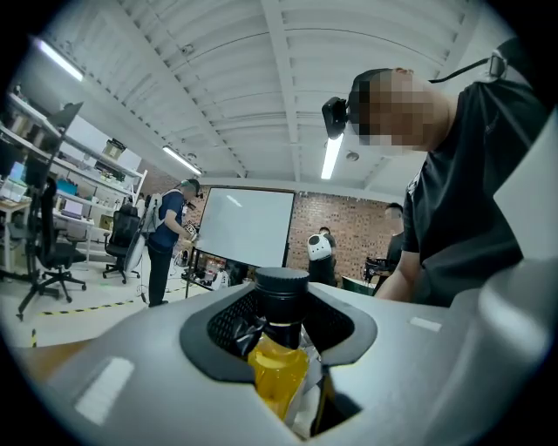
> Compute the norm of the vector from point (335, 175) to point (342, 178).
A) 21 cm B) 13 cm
A)
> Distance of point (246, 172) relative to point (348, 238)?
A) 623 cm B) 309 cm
B)
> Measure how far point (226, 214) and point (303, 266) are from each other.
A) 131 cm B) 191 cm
B)
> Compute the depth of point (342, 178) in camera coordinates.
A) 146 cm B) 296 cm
B)
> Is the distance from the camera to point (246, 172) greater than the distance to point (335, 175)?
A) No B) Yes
B)
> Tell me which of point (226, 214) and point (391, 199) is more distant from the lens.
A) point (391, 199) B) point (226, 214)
A)
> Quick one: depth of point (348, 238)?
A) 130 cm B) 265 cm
B)
